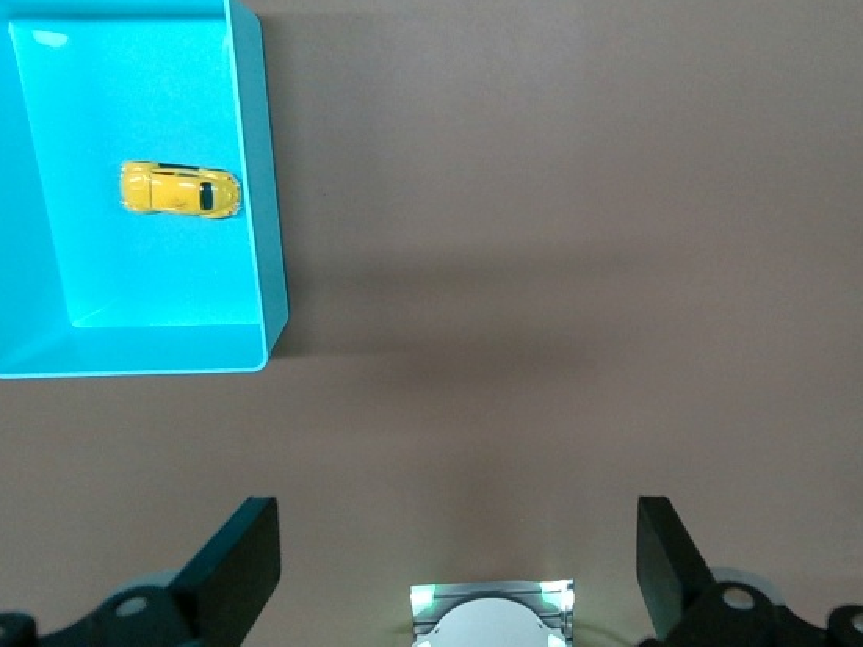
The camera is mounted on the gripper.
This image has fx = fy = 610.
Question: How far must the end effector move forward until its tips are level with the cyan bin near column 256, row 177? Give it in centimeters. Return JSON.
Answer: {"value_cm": 36.4}

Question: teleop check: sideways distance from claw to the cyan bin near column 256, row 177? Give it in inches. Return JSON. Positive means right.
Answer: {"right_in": -7.8}

